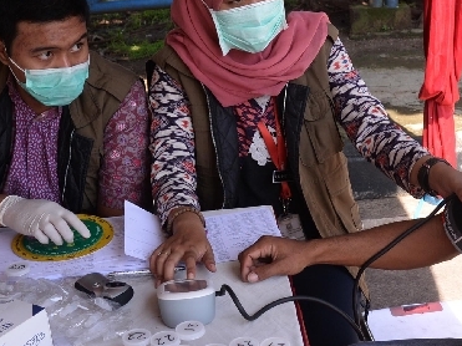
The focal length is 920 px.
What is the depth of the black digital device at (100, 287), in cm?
182.6
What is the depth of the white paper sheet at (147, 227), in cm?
210.9
